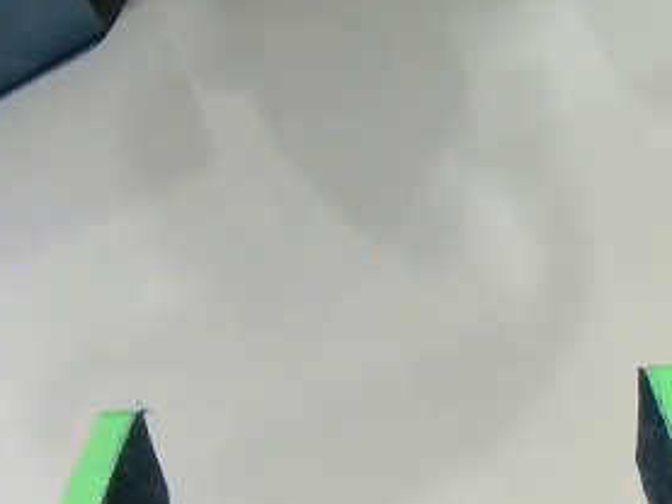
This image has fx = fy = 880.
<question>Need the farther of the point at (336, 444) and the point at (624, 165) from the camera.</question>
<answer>I think the point at (336, 444).</answer>
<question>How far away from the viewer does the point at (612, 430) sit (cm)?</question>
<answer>I'd say 39.0 centimeters.</answer>
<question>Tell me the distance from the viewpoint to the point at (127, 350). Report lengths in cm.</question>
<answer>Its depth is about 38.4 centimeters.</answer>
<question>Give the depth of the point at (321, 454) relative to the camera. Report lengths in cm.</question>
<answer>Maybe 39.9 centimeters.</answer>
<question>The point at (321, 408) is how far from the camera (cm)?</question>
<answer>The camera is 39.0 centimeters from the point at (321, 408).</answer>
